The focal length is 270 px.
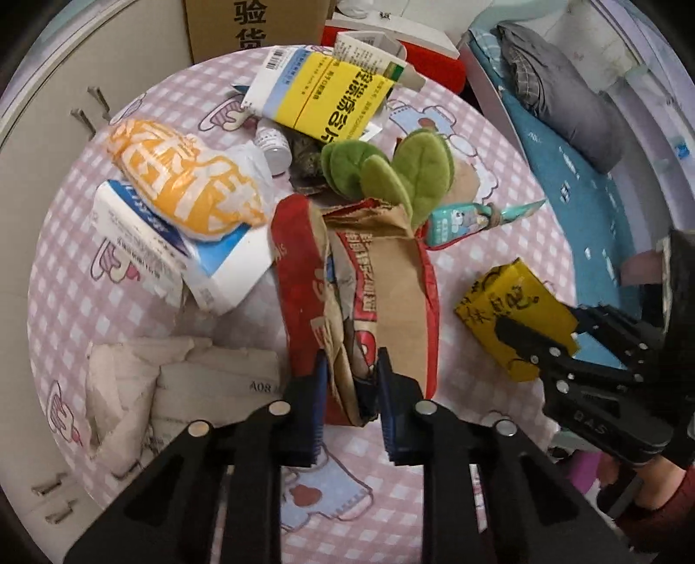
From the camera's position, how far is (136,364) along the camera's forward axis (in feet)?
0.379

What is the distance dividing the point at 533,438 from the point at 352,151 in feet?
0.934

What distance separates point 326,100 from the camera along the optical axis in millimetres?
133

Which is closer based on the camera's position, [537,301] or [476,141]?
[537,301]

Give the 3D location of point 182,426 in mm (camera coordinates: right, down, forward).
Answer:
(-95, 77, 115)

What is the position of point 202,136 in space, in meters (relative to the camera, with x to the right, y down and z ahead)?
(-0.119, -0.124, 0.165)

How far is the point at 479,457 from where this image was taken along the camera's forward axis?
61 mm

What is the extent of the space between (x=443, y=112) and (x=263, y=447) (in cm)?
31.3

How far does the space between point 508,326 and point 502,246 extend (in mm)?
92

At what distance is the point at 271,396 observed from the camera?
0.131 meters

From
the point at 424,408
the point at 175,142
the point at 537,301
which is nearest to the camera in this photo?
the point at 424,408

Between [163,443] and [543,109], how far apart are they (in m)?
1.425

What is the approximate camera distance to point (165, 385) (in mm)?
117

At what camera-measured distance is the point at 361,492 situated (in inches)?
5.70

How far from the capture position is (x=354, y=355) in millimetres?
111

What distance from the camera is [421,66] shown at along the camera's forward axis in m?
0.920

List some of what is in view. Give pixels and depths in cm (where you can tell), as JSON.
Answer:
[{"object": "pink checked cloth", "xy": [88, 480]}, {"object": "white bottle", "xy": [273, 143], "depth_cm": 14.9}]

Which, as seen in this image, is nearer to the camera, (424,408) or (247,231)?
(424,408)
